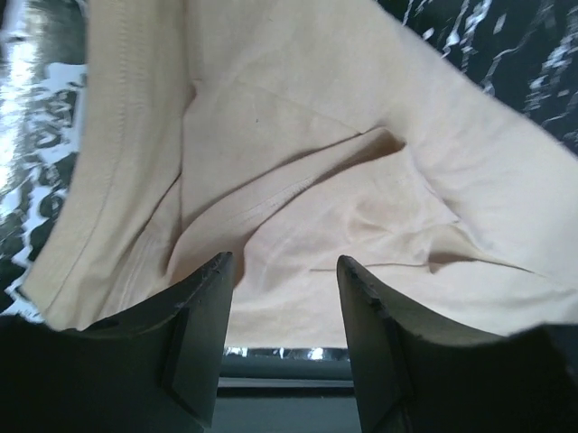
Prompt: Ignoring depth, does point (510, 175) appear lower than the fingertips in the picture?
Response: No.

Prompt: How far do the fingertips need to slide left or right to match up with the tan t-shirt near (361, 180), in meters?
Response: Right 0.050m.

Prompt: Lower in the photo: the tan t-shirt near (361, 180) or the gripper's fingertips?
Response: The gripper's fingertips.

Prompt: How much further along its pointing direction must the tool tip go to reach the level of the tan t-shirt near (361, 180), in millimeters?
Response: 95mm.

